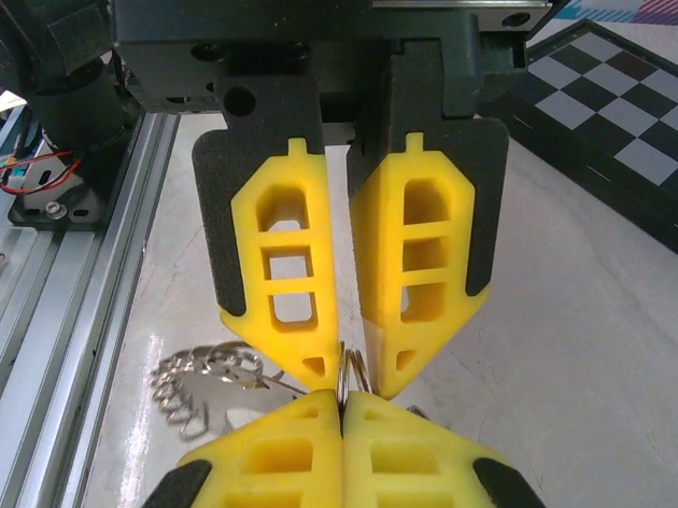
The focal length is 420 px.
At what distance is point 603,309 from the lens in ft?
1.021

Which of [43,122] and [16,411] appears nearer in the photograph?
[16,411]

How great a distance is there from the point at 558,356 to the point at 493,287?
2.48 inches

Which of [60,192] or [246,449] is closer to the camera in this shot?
[246,449]

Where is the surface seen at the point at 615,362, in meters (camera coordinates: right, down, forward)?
(0.189, 0.074, 0.289)

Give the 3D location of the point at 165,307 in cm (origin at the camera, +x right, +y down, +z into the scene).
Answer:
(-11.8, 3.6, 28.6)

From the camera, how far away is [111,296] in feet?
0.947

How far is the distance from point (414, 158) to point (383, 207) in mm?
12

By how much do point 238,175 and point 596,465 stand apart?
27.9cm

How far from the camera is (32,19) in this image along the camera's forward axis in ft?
0.805

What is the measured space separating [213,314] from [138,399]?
0.223 ft

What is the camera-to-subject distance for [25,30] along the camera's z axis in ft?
0.804

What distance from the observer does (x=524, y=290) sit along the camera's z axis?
0.316 m

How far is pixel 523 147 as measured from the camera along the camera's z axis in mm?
405

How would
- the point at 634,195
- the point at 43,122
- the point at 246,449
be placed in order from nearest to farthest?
the point at 246,449, the point at 43,122, the point at 634,195

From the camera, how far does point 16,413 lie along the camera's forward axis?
0.242 m

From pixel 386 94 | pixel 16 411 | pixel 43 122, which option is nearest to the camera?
pixel 386 94

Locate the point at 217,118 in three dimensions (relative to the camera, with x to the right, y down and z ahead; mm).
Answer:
(-114, -127, 395)

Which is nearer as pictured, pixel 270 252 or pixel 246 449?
pixel 246 449

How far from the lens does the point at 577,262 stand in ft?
1.095

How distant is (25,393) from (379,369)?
0.252 metres

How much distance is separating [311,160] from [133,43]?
3.9cm

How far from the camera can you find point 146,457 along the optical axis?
23.4 centimetres
